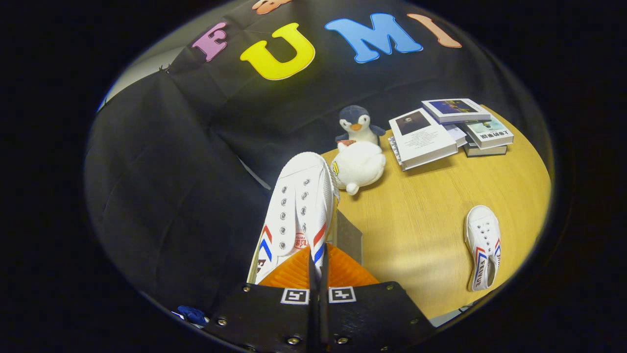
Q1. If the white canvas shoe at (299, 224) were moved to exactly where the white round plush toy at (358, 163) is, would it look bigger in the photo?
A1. no

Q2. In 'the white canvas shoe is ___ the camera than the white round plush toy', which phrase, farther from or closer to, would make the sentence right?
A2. closer to

